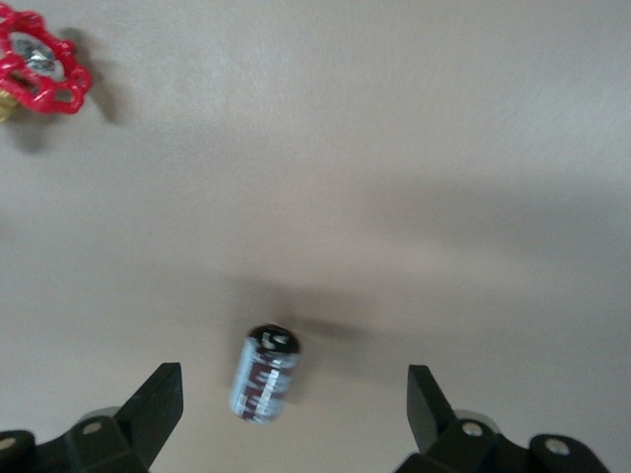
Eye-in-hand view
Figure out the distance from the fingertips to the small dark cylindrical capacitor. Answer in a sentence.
Right now, the small dark cylindrical capacitor is 1.7 inches from the gripper tips.
